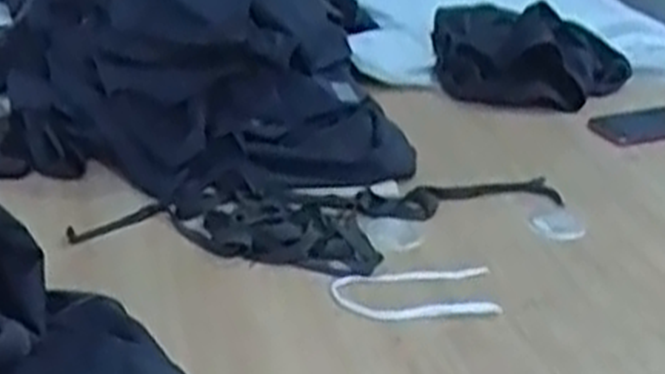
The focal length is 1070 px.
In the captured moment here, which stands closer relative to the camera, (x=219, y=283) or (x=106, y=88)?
(x=219, y=283)

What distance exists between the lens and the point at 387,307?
1017 millimetres

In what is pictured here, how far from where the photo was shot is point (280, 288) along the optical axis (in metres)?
1.025

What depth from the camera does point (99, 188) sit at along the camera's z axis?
3.739 feet

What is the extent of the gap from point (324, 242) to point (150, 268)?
0.175m

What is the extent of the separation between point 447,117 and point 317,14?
0.229 meters

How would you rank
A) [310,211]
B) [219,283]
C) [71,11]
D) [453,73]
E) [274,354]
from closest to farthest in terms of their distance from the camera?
[274,354] < [219,283] < [310,211] < [71,11] < [453,73]

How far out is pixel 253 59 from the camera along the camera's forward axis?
4.015 feet

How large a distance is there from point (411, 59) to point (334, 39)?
12.12 inches

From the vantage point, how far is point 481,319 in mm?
1013

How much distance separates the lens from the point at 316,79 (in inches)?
50.05

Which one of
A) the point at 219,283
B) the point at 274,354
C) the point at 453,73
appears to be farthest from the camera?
the point at 453,73

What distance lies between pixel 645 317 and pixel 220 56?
542mm

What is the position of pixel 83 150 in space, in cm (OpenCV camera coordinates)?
(-29.0, -4.3, 125.3)

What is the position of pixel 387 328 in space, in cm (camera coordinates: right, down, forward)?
(5.0, 13.1, 98.5)

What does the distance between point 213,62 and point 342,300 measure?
0.346 metres

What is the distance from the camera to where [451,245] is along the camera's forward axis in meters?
1.126

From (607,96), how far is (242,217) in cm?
65.0

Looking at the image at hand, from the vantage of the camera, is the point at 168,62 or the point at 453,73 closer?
the point at 168,62

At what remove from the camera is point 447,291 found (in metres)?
1.041

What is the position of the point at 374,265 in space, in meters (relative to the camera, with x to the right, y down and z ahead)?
(0.042, 0.079, 1.071)

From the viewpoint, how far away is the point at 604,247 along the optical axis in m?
1.148

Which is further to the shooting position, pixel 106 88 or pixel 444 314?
pixel 106 88
